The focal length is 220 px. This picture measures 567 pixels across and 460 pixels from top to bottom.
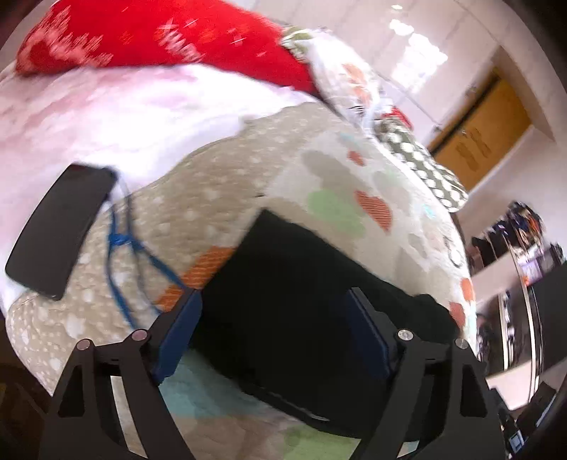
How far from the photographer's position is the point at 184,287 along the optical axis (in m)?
0.165

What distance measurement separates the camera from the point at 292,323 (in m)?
0.153

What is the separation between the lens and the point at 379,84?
0.640 m

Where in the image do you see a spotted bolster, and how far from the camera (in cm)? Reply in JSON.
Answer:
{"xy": [425, 166], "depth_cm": 57.2}

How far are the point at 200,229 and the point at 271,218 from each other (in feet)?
0.229

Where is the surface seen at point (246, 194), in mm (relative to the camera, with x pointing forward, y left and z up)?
(251, 30, 44)

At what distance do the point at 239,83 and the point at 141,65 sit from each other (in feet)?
0.873

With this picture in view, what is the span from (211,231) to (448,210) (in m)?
0.822

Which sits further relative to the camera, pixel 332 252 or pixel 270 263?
pixel 332 252

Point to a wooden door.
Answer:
(486, 141)

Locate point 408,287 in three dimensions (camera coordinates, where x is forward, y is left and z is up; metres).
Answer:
(0.286, -0.212, -0.087)

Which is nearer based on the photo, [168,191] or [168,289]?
[168,289]

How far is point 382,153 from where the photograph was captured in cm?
57.0

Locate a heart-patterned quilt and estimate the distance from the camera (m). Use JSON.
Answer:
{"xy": [354, 170], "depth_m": 0.401}

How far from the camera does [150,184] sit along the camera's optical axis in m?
0.205

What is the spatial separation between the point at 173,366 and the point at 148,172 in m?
0.212

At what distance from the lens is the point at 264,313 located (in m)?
0.150

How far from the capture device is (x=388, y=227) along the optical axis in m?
0.348

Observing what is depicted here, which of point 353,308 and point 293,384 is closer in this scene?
point 353,308

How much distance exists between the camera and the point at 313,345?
0.151 m
